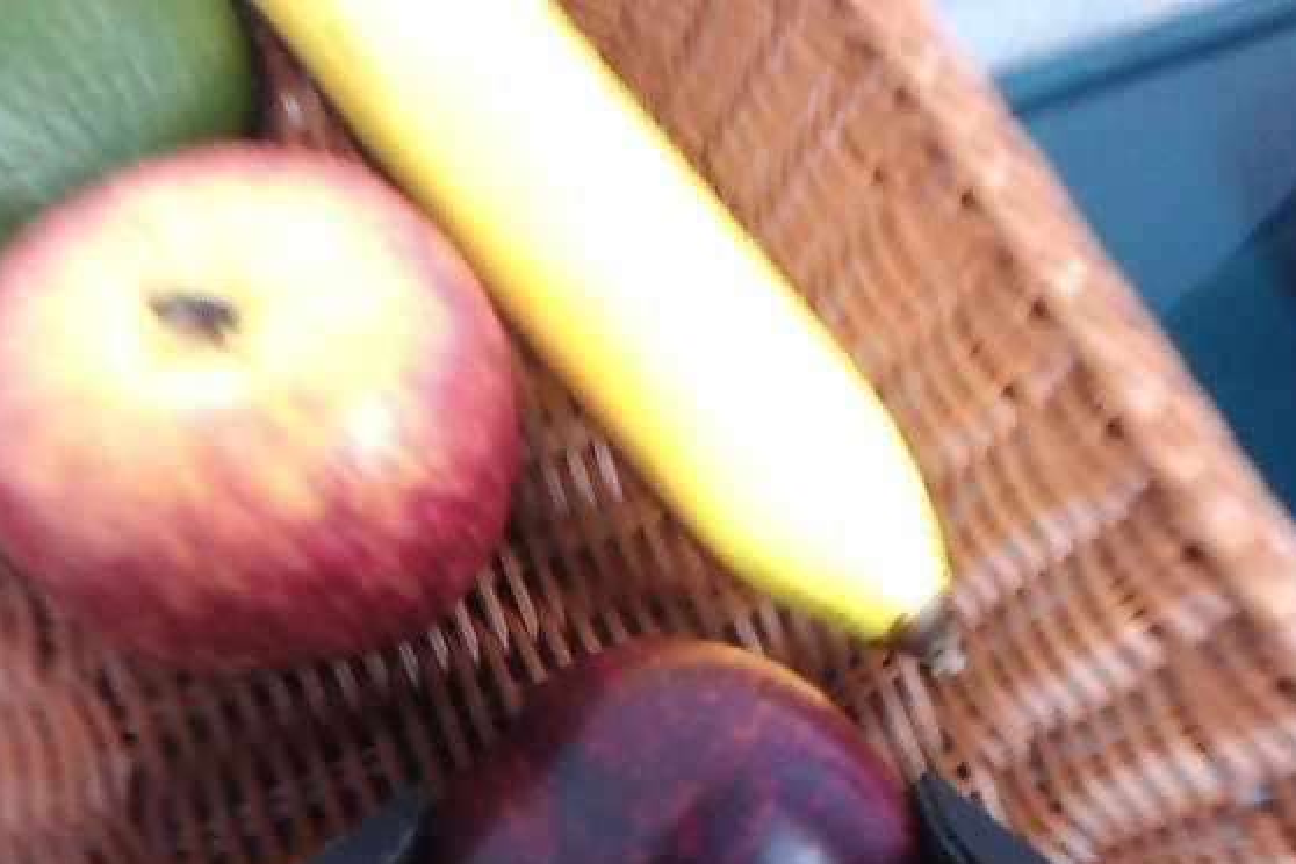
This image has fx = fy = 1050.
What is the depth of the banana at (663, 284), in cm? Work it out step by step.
Real size ≈ 3.7 cm
Edges: (559, 372), (737, 223)
Size in the image = sqrt((737 - 559)^2 + (372 - 223)^2) = 232 px
Distance from the camera = focal length * real size / size in the image = 1050 * 3.7 / 232 = 16.7 cm
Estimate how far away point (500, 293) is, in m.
0.170
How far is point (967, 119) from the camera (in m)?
0.160
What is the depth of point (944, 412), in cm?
17.2
